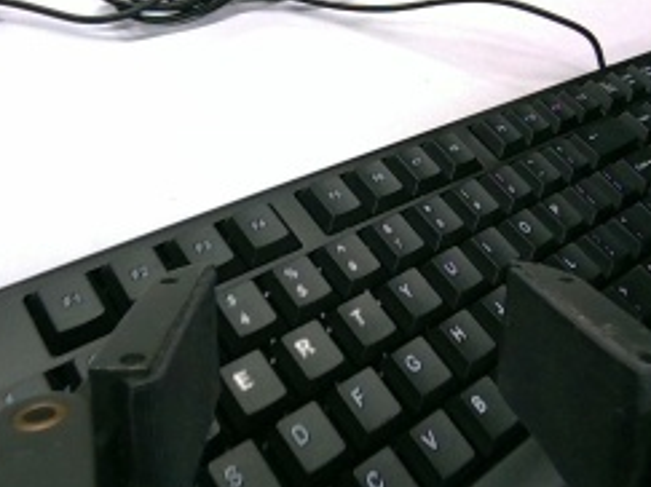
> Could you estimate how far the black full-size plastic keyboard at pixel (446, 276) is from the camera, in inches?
7.1 inches.
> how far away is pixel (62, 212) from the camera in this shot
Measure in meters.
0.188 meters.
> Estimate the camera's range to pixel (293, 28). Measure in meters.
0.285 meters.
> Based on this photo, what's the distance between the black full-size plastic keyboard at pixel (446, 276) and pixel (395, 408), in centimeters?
4.8 centimeters.
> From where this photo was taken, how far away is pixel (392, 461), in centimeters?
14.0 centimeters.
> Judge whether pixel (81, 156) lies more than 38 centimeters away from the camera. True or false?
False.
